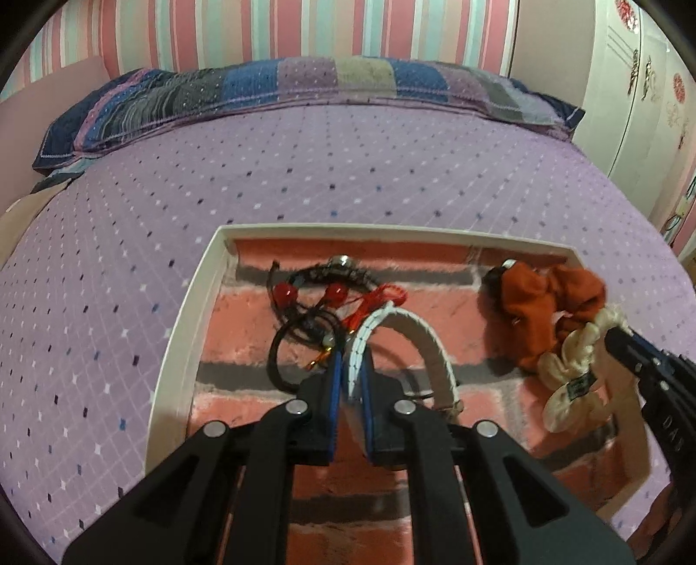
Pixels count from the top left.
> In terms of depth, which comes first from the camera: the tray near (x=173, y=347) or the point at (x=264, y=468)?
The point at (x=264, y=468)
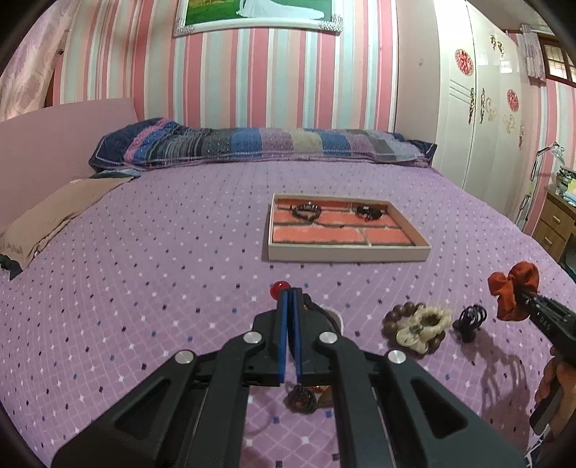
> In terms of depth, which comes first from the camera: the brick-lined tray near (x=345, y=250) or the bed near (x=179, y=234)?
The brick-lined tray
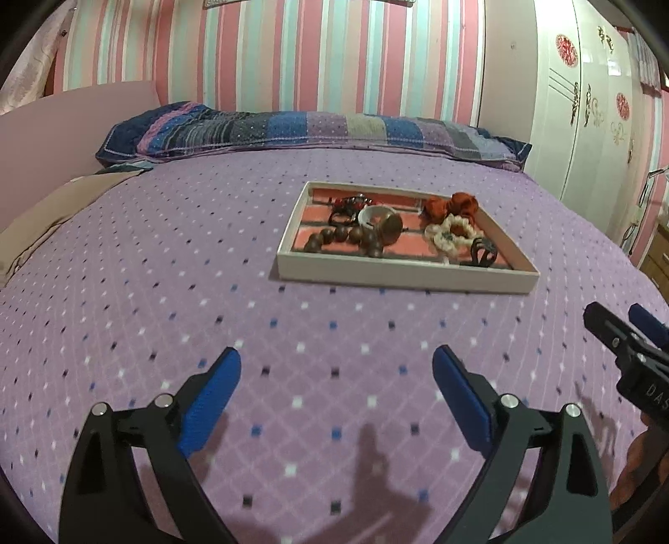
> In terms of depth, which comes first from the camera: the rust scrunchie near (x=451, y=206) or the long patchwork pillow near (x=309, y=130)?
The rust scrunchie
